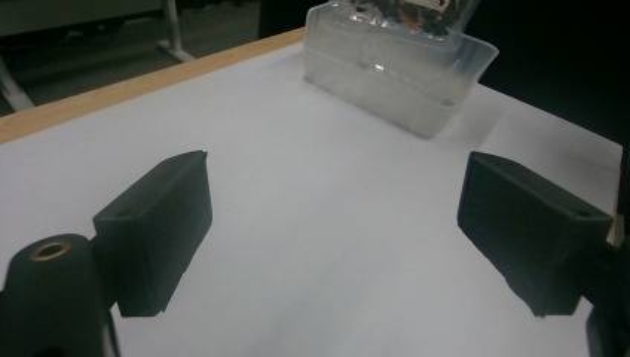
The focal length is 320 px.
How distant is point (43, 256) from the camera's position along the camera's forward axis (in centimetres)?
6.1

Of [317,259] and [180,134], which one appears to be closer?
[317,259]

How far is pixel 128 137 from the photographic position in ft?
1.090

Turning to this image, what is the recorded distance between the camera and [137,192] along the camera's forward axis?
74 millimetres

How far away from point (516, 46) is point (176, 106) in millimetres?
570

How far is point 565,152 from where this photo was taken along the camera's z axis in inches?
17.35

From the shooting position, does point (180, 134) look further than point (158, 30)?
No

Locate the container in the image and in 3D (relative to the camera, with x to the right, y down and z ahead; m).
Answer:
(401,70), at (0.134, -0.162, 0.485)

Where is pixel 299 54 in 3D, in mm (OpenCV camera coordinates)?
(-23, -203, 527)

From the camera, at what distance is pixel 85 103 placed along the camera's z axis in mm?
388

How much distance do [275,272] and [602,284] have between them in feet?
0.696

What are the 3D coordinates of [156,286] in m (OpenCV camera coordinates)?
(-0.035, 0.024, 0.070)

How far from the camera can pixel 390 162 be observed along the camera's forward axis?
36.7 cm

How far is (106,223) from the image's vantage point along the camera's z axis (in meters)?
0.064

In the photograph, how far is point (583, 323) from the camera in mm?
257

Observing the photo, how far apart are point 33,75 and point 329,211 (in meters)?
1.761

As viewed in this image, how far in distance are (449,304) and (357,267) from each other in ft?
0.252

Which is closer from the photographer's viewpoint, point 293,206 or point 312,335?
point 312,335
